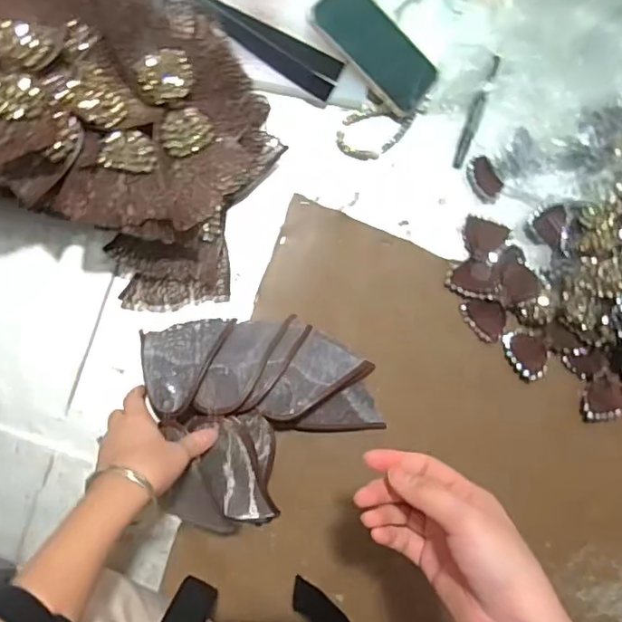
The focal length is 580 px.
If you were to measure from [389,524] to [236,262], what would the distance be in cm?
32.1

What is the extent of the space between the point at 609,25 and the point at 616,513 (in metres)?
0.534

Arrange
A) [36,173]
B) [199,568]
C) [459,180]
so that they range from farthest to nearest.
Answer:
1. [459,180]
2. [199,568]
3. [36,173]

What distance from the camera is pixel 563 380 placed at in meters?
0.682

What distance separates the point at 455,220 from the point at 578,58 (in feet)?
0.709

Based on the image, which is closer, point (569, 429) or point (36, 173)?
point (36, 173)

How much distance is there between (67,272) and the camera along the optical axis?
1.950 feet

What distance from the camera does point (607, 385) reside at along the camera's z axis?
2.252 ft

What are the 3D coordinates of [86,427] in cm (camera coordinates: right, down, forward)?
(-23.2, 12.1, 58.9)

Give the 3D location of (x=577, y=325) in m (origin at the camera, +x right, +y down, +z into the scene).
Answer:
(0.287, 0.015, 0.656)

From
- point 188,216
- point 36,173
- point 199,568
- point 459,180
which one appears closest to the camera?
point 36,173

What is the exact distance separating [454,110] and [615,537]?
51.4cm

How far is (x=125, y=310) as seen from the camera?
1.972 feet

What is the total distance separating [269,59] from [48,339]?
385 millimetres

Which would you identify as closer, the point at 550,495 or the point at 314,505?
the point at 314,505

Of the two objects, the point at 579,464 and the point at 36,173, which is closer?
the point at 36,173

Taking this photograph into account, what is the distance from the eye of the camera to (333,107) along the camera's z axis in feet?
2.145

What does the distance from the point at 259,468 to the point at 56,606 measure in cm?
24.8

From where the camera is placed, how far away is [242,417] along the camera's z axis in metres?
0.572

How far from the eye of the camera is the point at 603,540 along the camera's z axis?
685mm

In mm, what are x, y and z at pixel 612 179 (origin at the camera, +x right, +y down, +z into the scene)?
(328, -144, 658)

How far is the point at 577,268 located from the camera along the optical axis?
64.8 centimetres

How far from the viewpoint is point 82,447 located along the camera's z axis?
1.923ft
